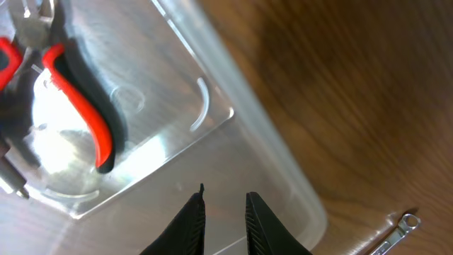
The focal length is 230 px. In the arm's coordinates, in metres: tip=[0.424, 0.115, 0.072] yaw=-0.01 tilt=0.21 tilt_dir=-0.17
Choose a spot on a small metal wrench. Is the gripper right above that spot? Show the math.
Small metal wrench: at (406, 226)
Going straight down, the gripper lands at: (201, 124)
Gap right in the picture ≈ 0.238 m
Gap up in the picture ≈ -0.151 m
Picture right, in the arm's axes = (cos(yaw), sin(yaw)) = (cos(-0.01), sin(-0.01)) = (1.000, -0.010)
Picture up, in the arm's axes = (-sin(yaw), cos(yaw)) = (0.010, 1.000)
Move = gap right · picture right + gap up · picture up = 0.238 · (1.000, -0.010) + (-0.151) · (0.010, 1.000) = (0.236, -0.153) m
Goal = tip + move = (0.424, 0.115) + (0.236, -0.153) = (0.660, -0.038) m
Distance to move = √(0.236² + (-0.153)²) = 0.281 m
Lined up (within 0.02 m)? 0.281 ≥ 0.02, so no
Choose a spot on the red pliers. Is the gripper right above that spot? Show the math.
Red pliers: at (65, 81)
Going straight down, the gripper lands at: (201, 124)
Gap right in the picture ≈ -0.078 m
Gap up in the picture ≈ 0.037 m
Picture right, in the arm's axes = (cos(yaw), sin(yaw)) = (cos(-0.01), sin(-0.01)) = (1.000, -0.010)
Picture up, in the arm's axes = (-sin(yaw), cos(yaw)) = (0.010, 1.000)
Move = gap right · picture right + gap up · picture up = -0.078 · (1.000, -0.010) + 0.037 · (0.010, 1.000) = (-0.078, 0.038) m
Goal = tip + move = (0.424, 0.115) + (-0.078, 0.038) = (0.346, 0.153) m
Distance to move = √((-0.078)² + 0.038²) = 0.087 m
Lined up (within 0.02 m)? 0.087 ≥ 0.02, so no
